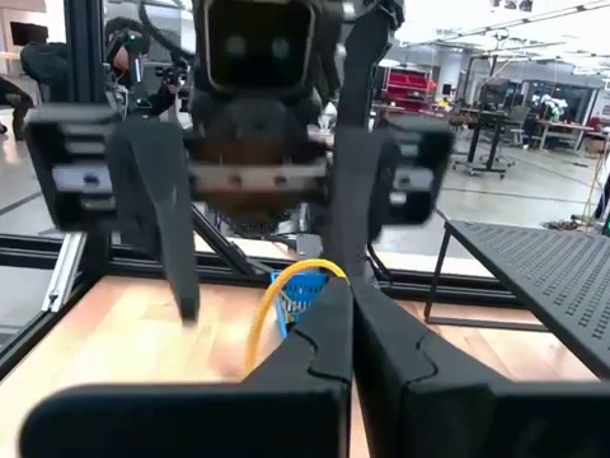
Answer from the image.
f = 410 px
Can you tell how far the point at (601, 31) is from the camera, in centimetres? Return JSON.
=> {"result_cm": 434}
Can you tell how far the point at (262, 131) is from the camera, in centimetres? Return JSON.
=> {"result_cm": 19}
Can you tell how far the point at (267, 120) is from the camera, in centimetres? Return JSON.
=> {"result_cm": 19}
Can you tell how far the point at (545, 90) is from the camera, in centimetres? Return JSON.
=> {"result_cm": 479}
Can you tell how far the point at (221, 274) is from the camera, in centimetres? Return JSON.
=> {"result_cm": 63}
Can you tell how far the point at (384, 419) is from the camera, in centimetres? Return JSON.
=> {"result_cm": 7}
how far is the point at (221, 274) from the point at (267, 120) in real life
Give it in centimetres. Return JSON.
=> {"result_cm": 47}
